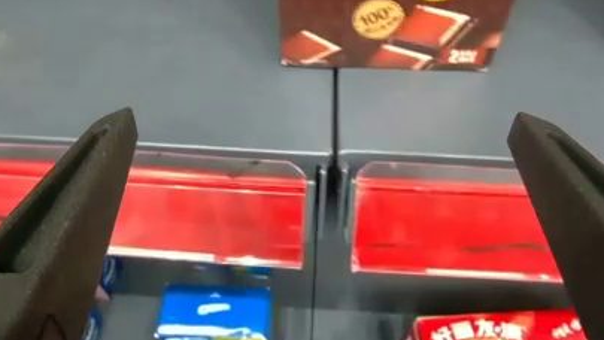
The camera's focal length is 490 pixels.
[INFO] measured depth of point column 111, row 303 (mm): 548
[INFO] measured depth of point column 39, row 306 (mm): 72
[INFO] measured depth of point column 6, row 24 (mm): 230
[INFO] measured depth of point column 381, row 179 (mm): 182
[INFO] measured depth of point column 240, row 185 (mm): 185
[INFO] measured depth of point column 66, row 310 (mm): 82
